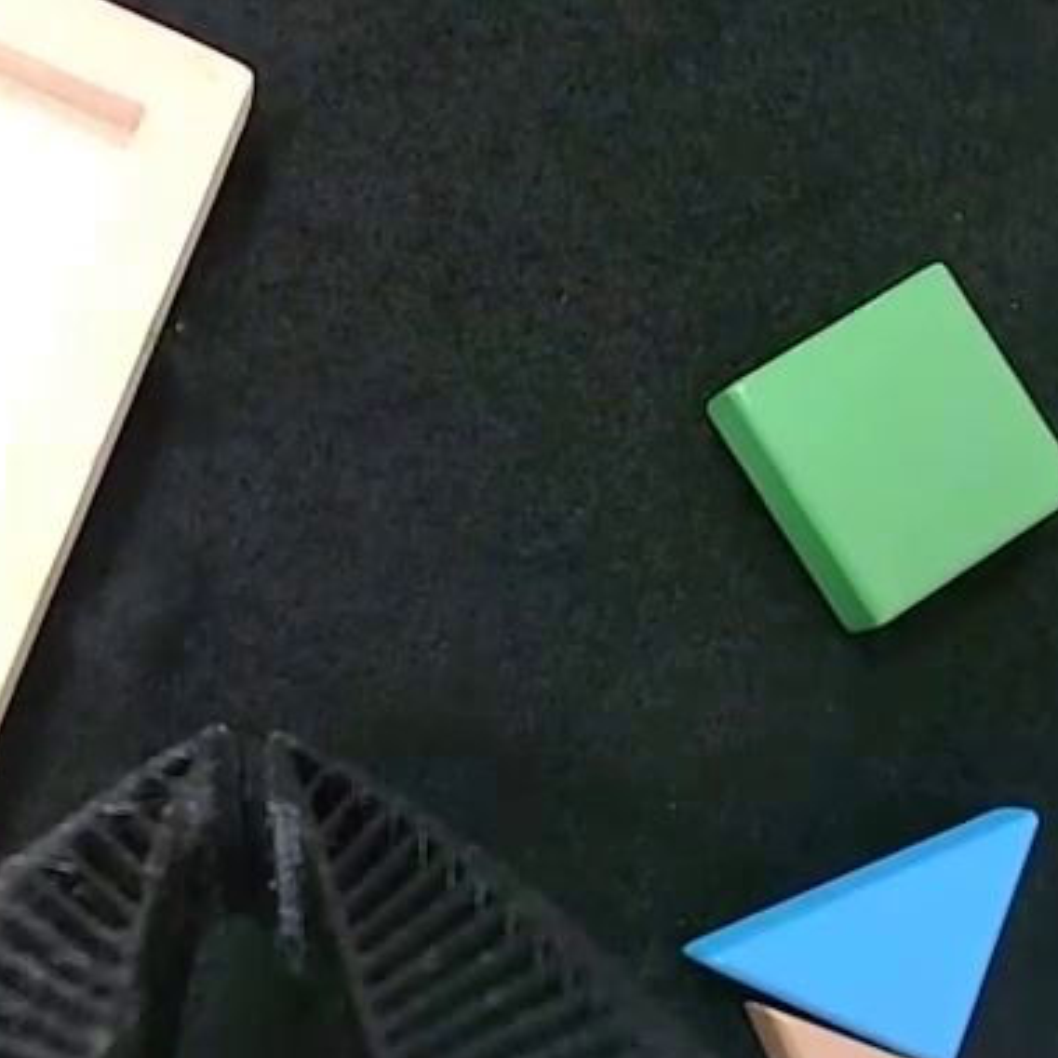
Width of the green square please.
roughly 4cm
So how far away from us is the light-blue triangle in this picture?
roughly 15cm
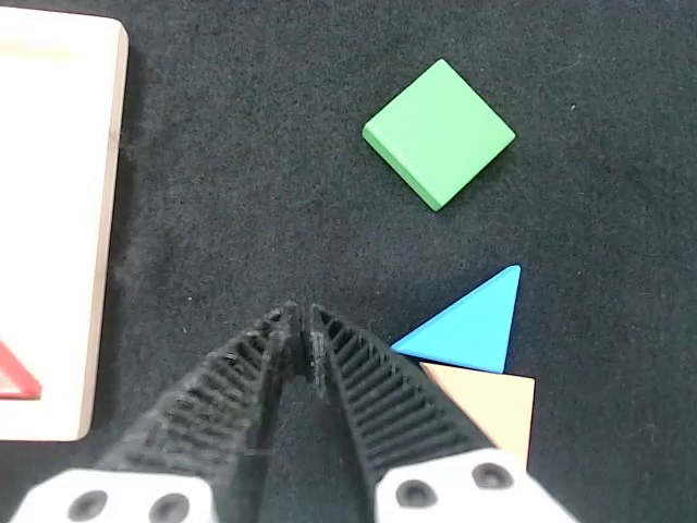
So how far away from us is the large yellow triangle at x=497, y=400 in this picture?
roughly 15cm
